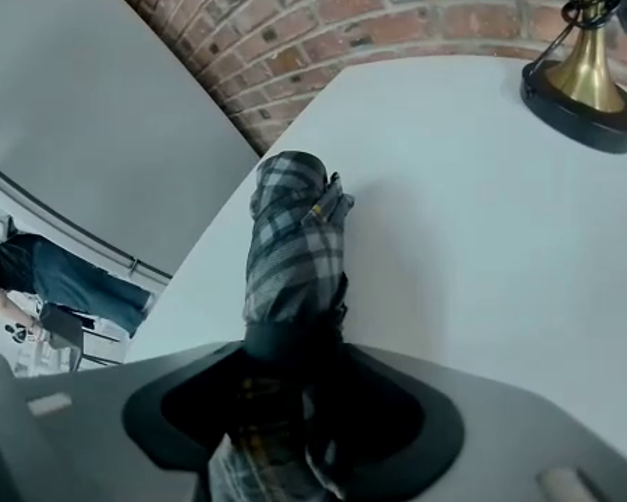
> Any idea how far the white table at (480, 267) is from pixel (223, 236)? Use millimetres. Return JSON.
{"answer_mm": 235}
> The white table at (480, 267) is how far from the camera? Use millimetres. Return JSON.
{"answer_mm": 112}
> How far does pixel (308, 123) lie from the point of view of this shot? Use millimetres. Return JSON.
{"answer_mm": 263}
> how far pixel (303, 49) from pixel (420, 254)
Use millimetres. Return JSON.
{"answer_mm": 434}
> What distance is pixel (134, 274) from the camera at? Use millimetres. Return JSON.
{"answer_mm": 451}
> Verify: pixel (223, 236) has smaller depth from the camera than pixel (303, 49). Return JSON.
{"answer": true}
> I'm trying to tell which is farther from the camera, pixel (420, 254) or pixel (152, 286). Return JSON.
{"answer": "pixel (152, 286)"}
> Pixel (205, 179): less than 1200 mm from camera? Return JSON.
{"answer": true}
